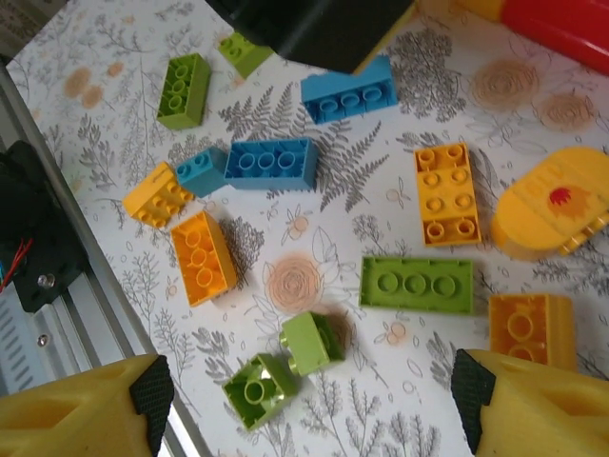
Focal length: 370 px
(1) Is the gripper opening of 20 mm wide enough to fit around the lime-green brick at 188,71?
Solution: No
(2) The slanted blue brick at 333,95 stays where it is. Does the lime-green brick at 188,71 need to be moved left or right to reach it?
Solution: right
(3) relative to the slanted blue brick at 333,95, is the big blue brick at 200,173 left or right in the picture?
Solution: left
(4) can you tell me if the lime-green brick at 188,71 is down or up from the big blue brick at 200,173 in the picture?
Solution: up
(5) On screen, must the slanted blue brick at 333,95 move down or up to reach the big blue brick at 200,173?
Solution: down
